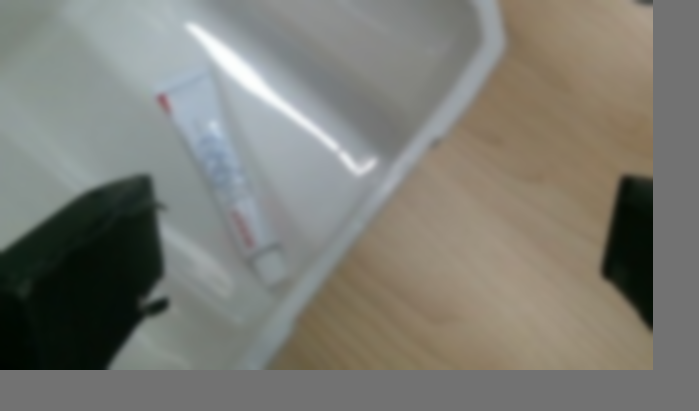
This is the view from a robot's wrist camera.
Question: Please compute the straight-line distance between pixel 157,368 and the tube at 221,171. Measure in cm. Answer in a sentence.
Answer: distance from pixel 157,368 to the tube at 221,171 is roughly 11.1 centimetres

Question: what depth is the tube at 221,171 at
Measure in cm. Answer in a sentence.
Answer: Measured from the camera, the tube at 221,171 is 26.2 centimetres away.

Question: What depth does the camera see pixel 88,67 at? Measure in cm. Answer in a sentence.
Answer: Pixel 88,67 lies at roughly 27.5 centimetres from the camera.

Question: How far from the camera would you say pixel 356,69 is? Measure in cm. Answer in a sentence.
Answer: The depth of pixel 356,69 is 26.7 centimetres.

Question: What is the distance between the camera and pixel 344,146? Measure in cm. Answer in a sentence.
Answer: Seen from the camera, pixel 344,146 lies at a depth of 26.7 centimetres.

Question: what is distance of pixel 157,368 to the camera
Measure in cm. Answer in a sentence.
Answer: Measured from the camera, pixel 157,368 is 24.8 centimetres away.

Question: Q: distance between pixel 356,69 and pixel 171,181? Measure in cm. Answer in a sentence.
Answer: A string stretched from pixel 356,69 to pixel 171,181 would measure 12.6 centimetres.

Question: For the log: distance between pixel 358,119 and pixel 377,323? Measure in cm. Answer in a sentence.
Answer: The actual distance between pixel 358,119 and pixel 377,323 is close to 11.8 centimetres.

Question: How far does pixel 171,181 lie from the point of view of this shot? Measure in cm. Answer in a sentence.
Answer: Looking through the camera, pixel 171,181 is about 26.4 centimetres away.

